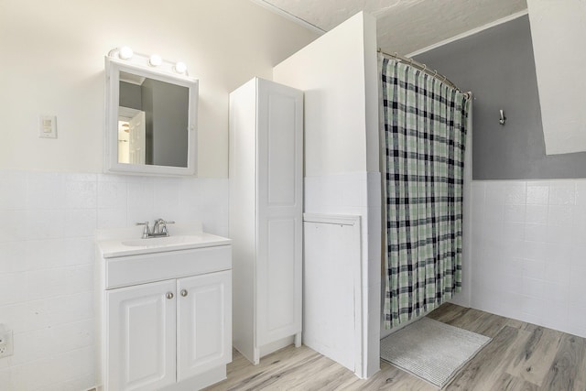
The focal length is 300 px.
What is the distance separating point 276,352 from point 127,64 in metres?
2.01

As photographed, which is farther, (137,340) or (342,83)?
(342,83)

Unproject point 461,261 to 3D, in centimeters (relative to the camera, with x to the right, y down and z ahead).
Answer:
(155, 61, 277)

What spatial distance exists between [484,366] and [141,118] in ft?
8.42

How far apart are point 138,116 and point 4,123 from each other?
587 mm

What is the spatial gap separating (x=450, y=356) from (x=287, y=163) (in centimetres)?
166

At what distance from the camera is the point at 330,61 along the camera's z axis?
1.96 m

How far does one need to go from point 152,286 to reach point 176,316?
21cm

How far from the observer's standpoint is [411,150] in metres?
2.04

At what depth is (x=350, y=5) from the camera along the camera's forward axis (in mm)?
2367

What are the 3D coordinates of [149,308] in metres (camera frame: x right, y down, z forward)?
(-0.69, 0.54, 1.45)

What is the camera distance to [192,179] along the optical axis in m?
2.02

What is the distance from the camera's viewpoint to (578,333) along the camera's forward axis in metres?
2.24

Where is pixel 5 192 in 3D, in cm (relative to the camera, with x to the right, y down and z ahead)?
(-138, -1, 146)

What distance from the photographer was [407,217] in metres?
2.03

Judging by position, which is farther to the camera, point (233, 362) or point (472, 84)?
point (472, 84)

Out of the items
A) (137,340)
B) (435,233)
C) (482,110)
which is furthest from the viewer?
(482,110)

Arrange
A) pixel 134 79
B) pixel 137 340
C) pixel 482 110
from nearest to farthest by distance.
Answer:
pixel 137 340 → pixel 134 79 → pixel 482 110

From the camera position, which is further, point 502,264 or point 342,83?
point 502,264

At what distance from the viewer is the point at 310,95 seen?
211cm

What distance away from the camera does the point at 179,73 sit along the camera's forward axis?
1931 millimetres

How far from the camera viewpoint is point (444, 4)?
238 centimetres

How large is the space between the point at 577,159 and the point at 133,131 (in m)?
3.09
